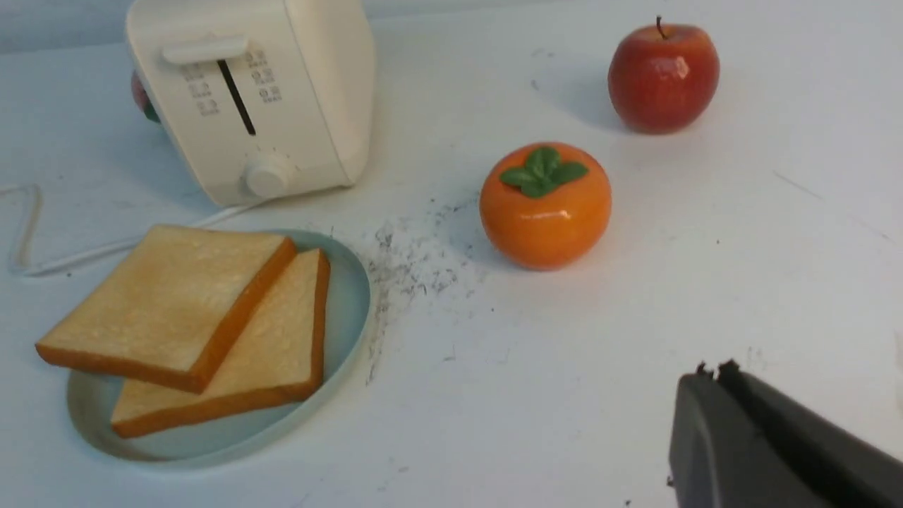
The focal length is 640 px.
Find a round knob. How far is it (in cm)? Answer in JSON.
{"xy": [268, 177], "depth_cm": 45.7}
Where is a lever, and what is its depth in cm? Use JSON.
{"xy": [204, 51], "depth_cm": 40.1}
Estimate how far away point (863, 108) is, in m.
0.472
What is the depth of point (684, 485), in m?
0.097
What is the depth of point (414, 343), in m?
0.381
